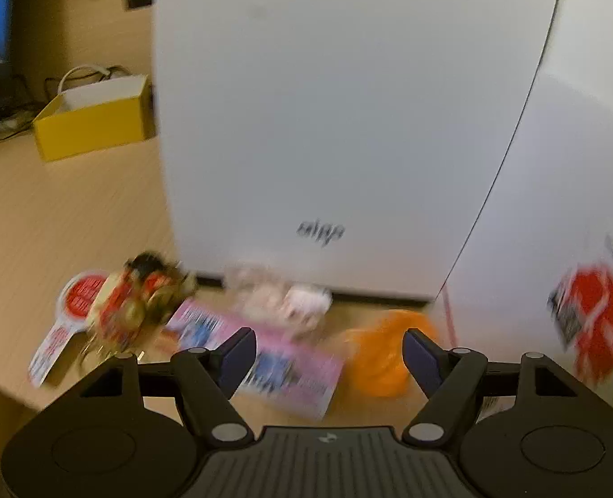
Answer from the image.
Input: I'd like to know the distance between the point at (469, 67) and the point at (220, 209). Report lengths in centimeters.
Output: around 16.0cm
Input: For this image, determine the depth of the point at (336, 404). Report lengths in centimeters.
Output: around 20.2cm
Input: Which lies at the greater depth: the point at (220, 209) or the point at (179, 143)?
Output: the point at (220, 209)
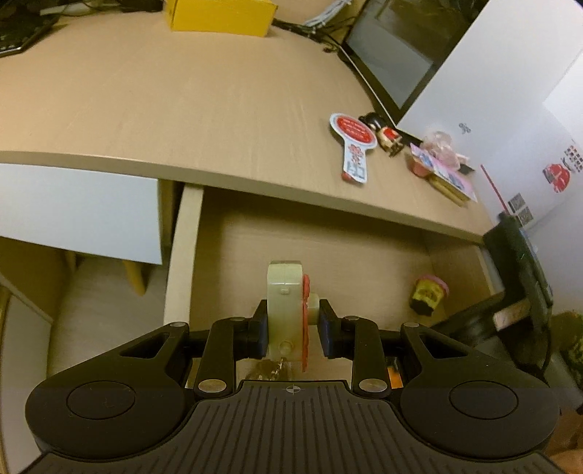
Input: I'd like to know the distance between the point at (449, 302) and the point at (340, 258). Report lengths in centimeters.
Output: around 20.0cm
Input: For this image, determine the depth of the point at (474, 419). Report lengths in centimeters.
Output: around 3.9cm
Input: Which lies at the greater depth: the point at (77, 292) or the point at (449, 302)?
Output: the point at (77, 292)
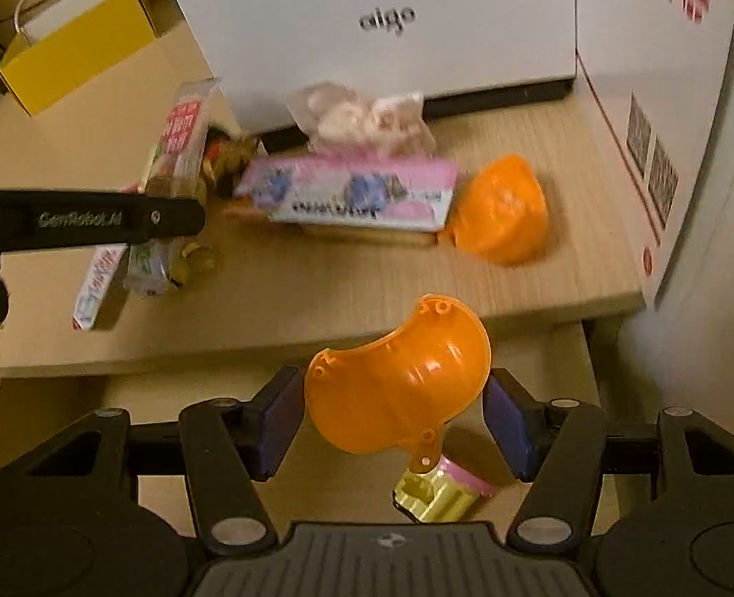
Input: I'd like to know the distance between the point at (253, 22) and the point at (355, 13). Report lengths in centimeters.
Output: around 5.2cm
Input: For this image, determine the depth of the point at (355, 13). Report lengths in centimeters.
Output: around 22.7cm
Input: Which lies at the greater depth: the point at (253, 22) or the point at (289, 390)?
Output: the point at (253, 22)
